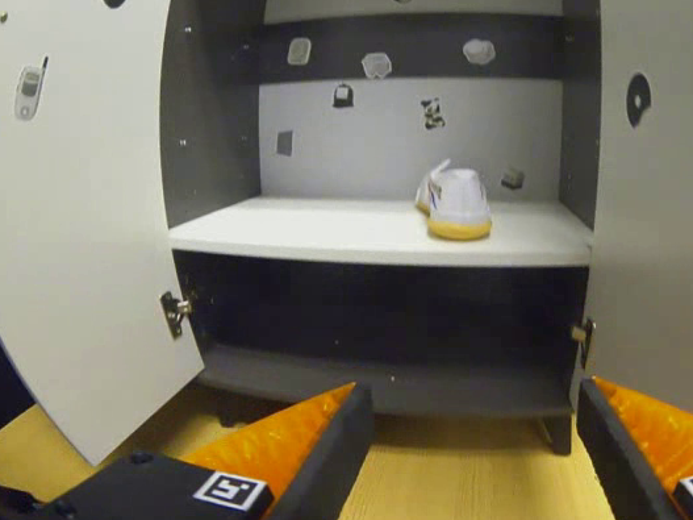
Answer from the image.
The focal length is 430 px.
Measured from the camera, pixel (526, 177) is fifty-seven centimetres away.
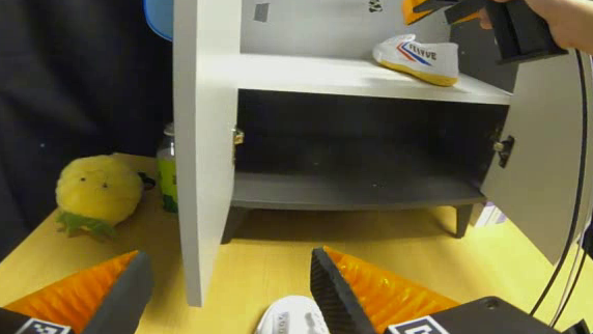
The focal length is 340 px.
Measured from the camera, pixel (6, 83) is sixty-four centimetres away.
